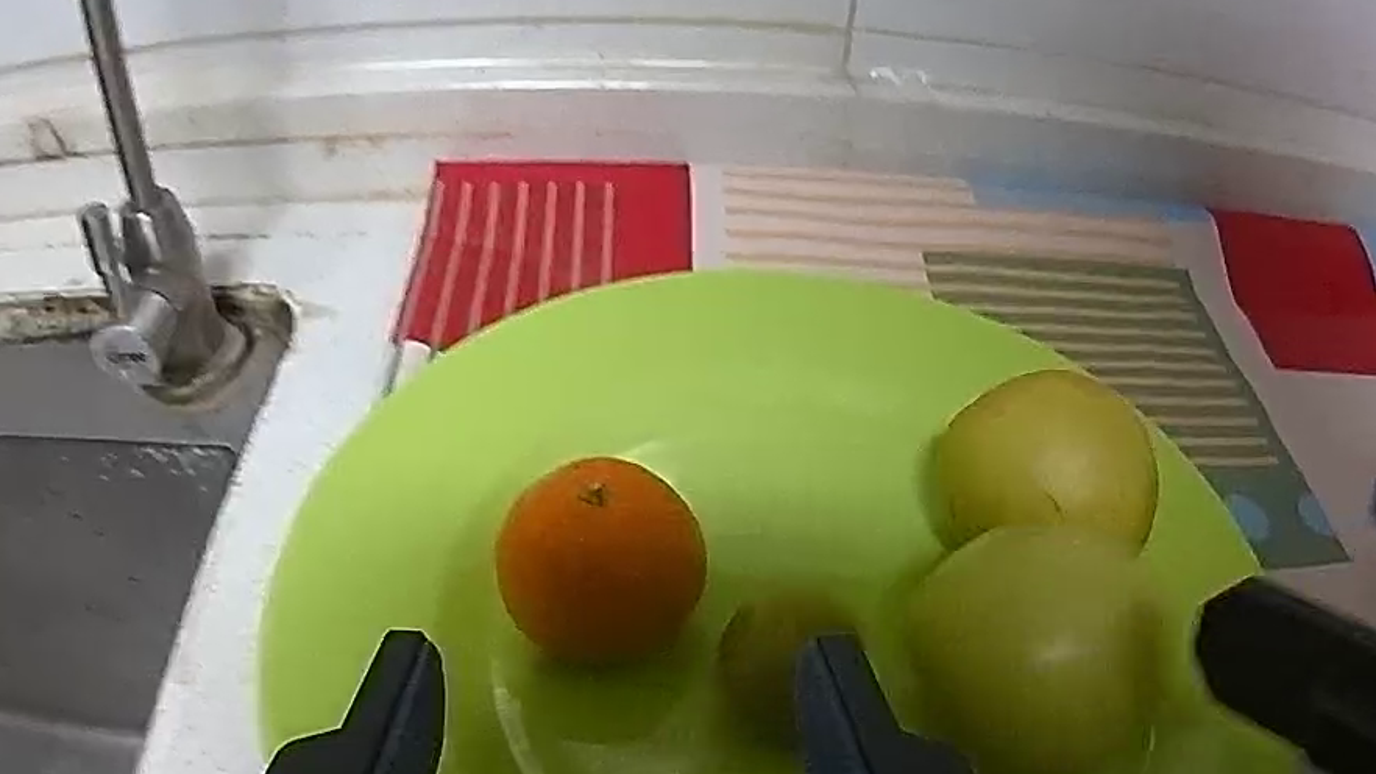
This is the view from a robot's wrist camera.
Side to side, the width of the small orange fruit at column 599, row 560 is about 4.0 cm.
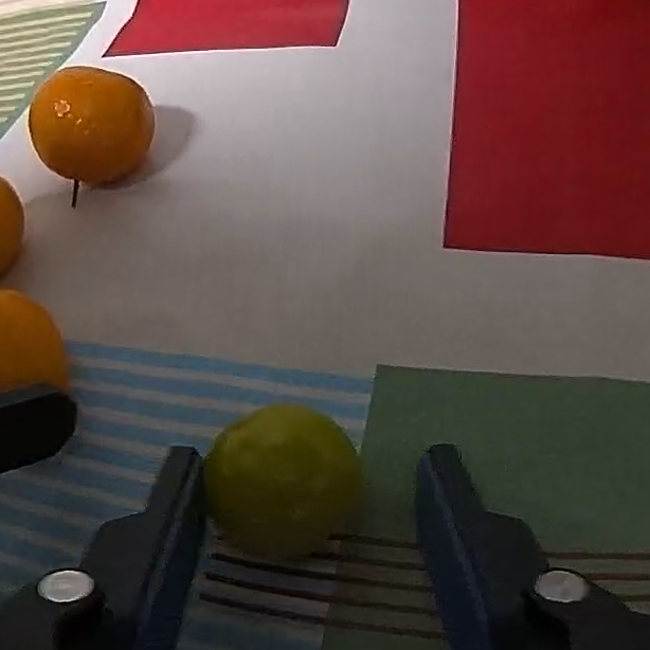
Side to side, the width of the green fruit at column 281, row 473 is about 2.8 cm.
